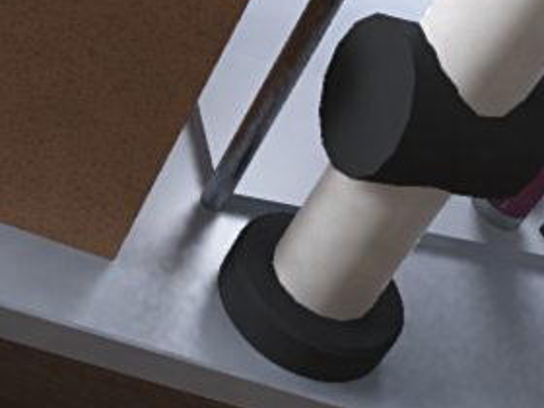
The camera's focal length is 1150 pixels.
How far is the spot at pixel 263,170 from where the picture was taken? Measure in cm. 87.8
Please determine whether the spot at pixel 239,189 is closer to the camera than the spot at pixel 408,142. no
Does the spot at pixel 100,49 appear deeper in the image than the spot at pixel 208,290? no
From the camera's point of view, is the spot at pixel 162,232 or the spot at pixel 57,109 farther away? spot at pixel 162,232
